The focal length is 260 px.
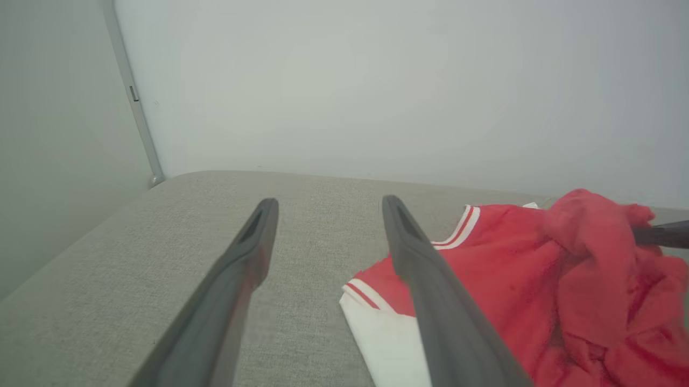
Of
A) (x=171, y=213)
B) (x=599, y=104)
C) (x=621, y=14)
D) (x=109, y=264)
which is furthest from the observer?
(x=599, y=104)

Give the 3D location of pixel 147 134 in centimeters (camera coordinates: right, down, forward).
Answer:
(-48.0, -12.7, 63.8)

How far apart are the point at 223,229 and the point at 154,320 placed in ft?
0.400

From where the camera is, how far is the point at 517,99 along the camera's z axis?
540mm

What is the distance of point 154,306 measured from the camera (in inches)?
8.91

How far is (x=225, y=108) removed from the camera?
1.966 ft

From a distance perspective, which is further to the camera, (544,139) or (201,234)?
(544,139)

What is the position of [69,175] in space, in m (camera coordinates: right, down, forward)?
(-0.506, -0.018, 0.465)

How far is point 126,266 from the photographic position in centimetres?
26.7

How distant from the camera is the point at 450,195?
1.390 ft

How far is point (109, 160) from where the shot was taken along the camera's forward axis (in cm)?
54.6

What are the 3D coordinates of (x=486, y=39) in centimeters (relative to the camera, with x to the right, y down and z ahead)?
(27.8, -28.2, 49.6)

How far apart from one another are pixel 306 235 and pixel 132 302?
0.175m

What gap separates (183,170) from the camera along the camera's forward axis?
0.689 m

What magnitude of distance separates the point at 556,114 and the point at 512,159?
0.125 meters

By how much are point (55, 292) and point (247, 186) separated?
0.813 feet

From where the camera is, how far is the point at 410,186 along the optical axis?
0.448m

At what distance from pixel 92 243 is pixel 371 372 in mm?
351

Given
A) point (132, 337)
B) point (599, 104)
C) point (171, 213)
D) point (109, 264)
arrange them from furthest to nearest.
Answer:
point (599, 104) → point (171, 213) → point (109, 264) → point (132, 337)

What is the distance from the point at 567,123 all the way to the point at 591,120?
0.052 meters

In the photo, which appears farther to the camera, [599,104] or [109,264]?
[599,104]

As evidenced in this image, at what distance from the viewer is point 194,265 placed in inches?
10.56

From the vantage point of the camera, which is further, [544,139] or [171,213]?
[544,139]
